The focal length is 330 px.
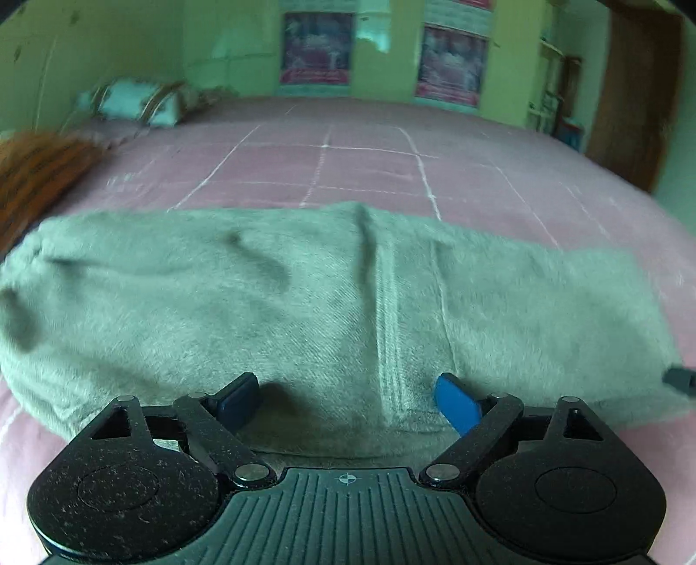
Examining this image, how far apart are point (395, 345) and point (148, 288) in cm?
16.3

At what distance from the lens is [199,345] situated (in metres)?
0.160

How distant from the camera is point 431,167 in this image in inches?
17.04

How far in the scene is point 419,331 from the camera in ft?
0.596

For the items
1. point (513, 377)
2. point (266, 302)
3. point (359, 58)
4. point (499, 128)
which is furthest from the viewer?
point (359, 58)

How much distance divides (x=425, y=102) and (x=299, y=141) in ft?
4.634

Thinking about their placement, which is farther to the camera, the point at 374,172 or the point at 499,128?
the point at 499,128

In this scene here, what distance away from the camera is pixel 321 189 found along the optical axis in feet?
1.159

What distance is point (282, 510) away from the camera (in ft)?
0.165

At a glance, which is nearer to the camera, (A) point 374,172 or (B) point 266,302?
(B) point 266,302

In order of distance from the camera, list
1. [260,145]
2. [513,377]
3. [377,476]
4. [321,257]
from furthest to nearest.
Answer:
[260,145] > [321,257] > [513,377] > [377,476]

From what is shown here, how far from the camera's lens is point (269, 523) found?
4.7 cm

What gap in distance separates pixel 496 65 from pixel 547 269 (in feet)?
5.932

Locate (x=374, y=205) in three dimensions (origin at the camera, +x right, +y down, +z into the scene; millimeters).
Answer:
(27, -100, 330)

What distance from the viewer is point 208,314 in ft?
0.587

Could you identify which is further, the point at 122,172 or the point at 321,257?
the point at 122,172

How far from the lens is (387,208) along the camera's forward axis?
327mm

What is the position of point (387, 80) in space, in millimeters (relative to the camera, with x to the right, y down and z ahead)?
(211, -1177, 1442)

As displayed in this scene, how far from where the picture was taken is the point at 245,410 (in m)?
0.120

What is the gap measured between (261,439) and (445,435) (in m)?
0.080

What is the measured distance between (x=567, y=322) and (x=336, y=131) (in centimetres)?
52.9

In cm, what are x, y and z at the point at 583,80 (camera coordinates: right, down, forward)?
(347.2, -326.0, 298.9)

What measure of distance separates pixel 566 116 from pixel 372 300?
18.660 feet
